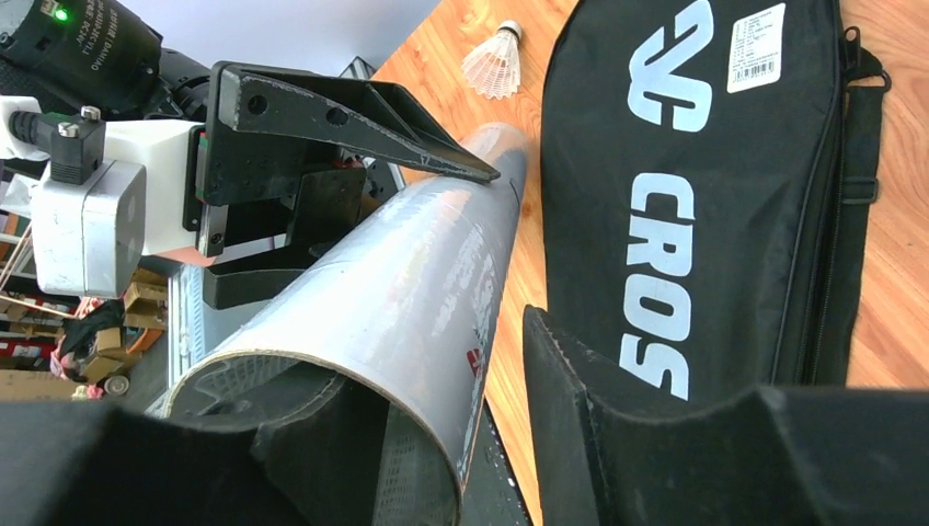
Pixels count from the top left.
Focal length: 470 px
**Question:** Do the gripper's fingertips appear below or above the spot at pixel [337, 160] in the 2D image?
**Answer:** below

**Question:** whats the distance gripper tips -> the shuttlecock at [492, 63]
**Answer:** 40.4 centimetres

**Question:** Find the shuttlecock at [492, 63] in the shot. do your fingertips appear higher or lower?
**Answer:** lower

